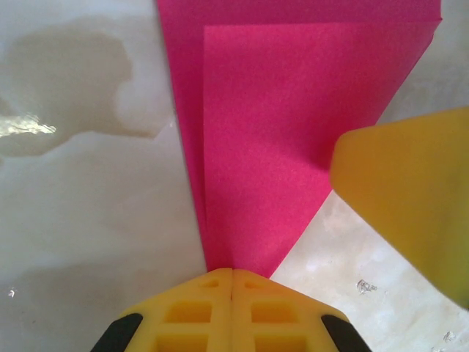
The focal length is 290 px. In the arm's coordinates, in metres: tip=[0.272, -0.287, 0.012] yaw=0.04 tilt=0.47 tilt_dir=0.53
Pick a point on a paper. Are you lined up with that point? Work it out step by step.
Paper: pixel (293, 125)
Going straight down, the gripper lands at: (230, 281)
Error right in the image ≈ 0.019 m
Error up in the image ≈ 0.050 m
Image right, in the arm's axes = (cos(yaw), sin(yaw)) = (cos(0.04), sin(0.04)) = (0.999, 0.040)
Image up, in the arm's axes = (-sin(yaw), cos(yaw)) = (-0.040, 0.999)
Move = error right * image right + error up * image up = 0.019 * (0.999, 0.040) + 0.050 * (-0.040, 0.999) = (0.017, 0.051) m
Target = tip + move = (0.272, -0.287) + (0.017, 0.051) = (0.289, -0.236) m
Length of the move = sqrt(0.017^2 + 0.051^2) = 0.054 m
Lined up (within 0.02 m)? 0.054 >= 0.02, so no
